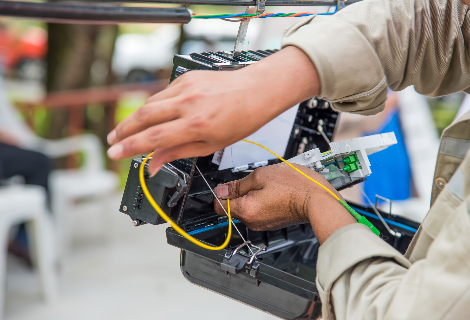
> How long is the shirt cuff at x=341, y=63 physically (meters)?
0.115
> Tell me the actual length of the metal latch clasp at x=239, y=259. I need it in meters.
0.053
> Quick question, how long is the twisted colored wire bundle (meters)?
0.163
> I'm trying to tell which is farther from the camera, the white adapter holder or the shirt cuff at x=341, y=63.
white adapter holder
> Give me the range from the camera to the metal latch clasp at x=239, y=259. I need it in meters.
0.633
